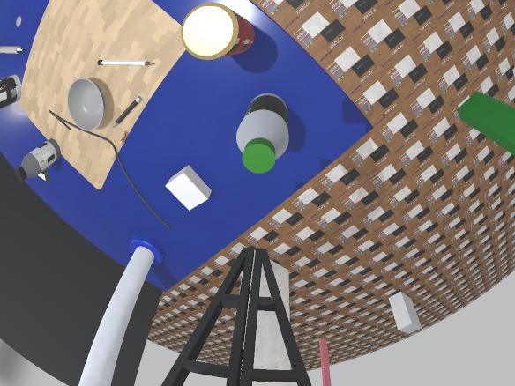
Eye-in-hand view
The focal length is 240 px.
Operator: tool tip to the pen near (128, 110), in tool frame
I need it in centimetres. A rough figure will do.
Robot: left 24, up 1, forward 26
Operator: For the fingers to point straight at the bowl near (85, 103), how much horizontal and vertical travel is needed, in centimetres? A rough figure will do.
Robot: left 35, up 3
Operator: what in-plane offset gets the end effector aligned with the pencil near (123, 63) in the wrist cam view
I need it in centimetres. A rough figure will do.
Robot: left 24, up 9
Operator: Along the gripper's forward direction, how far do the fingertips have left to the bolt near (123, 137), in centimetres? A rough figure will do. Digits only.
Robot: 26
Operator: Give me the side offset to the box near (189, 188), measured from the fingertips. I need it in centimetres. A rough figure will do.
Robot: left 15
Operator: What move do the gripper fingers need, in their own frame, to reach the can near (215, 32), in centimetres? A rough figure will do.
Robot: left 5, up 10, forward 14
